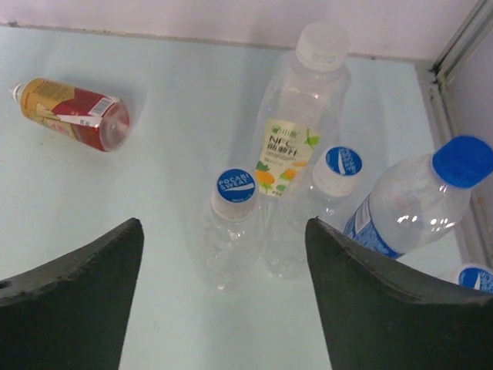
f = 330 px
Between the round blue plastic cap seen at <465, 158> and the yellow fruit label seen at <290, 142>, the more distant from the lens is the yellow fruit label.
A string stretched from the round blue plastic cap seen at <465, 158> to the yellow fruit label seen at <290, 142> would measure 14.5 centimeters.
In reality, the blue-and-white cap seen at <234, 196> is 2.9 centimeters wide.
